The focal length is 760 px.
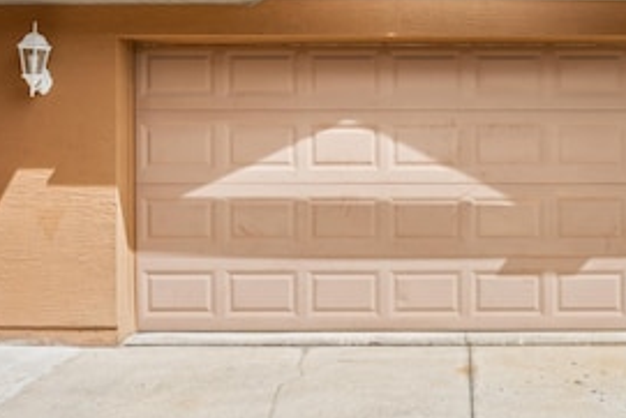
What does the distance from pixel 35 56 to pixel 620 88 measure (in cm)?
502

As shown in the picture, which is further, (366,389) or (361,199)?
(361,199)

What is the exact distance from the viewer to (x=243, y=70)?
23.0 ft

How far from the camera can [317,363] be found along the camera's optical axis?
21.1ft

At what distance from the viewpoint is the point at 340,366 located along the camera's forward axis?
250 inches

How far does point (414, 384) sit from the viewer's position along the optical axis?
19.1ft

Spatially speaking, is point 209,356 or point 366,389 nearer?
point 366,389

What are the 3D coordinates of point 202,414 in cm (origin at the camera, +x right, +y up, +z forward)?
(-68, -134, 552)

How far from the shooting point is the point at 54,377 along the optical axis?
21.2ft

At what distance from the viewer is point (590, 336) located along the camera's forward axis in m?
6.61

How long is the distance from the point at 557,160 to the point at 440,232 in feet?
4.08

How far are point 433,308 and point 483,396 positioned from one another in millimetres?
1543

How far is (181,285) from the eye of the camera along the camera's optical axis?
24.2 ft

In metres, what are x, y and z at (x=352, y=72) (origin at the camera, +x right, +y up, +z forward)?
(0.36, 1.23, 6.84)

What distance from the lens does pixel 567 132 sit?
6547mm

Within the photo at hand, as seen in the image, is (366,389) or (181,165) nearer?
(366,389)

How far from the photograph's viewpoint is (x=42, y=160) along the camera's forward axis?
23.4ft

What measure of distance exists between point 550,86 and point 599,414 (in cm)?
291

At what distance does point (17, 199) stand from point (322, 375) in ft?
10.2

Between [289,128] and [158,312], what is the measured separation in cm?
205

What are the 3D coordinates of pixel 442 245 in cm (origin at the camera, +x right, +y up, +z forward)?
(117, -33, 685)
